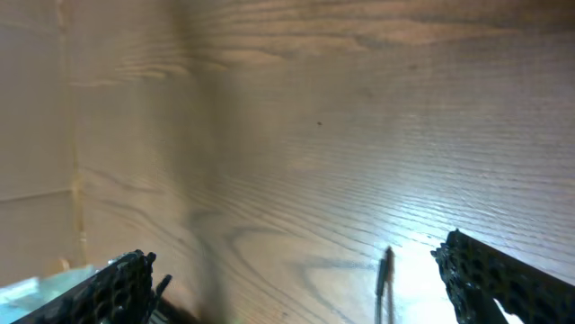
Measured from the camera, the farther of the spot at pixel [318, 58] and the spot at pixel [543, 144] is the spot at pixel [318, 58].
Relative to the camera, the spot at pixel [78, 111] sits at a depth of 67.6 cm.
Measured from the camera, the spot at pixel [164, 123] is 44.3 cm away.
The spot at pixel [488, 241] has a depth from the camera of 19.8 cm.
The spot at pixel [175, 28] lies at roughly 39.8 cm from the camera.
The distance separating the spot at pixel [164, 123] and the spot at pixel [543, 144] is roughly 43.4 cm.
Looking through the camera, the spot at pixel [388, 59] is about 22.6 cm away.
